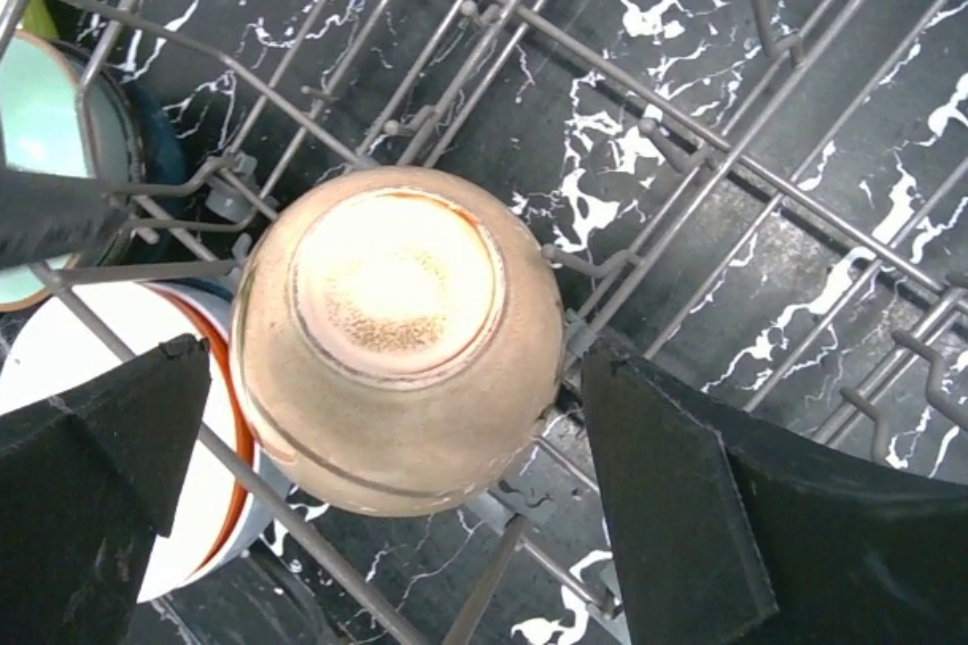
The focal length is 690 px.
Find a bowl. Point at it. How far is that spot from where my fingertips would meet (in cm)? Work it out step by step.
Where the fingertips would meet: at (389, 352), depth ≈ 14.9 cm
Bowl: at (398, 326), depth ≈ 18.7 cm
Ahead = object depth - fingertip depth = 18.7 - 14.9 = 3.8 cm
Right of the fingertips ≈ 0.0 cm
Down from the fingertips ≈ -0.3 cm
Total distance = √(ahead² + right² + down²) = √(3.8² + 0.0² + (-0.3)²) = 3.8 cm
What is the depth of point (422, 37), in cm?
32.1
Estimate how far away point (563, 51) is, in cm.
30.1
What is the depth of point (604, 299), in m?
0.302
